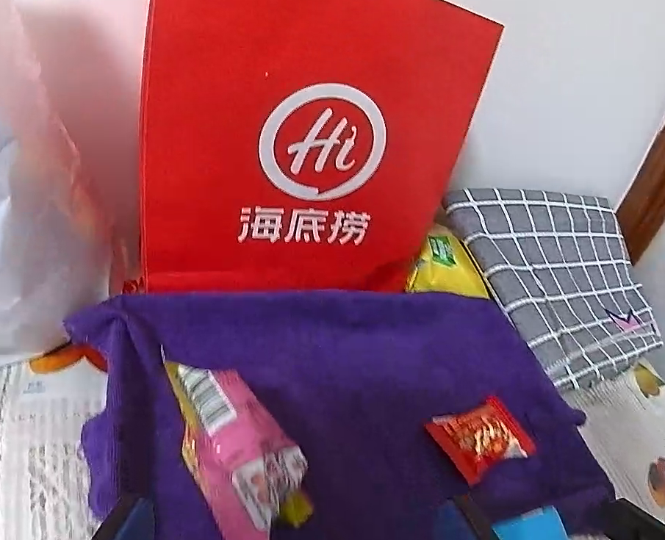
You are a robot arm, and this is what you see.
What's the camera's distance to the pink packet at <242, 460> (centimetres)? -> The pink packet at <242, 460> sits about 18.3 centimetres away.
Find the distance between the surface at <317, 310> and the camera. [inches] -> 13.8 inches or so.
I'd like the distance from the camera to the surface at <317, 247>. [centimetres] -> Around 34.0 centimetres.
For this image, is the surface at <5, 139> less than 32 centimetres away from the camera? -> yep
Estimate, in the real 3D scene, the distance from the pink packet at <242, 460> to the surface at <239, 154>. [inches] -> About 7.1 inches, straight-line.
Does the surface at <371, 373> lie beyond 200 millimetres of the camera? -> yep
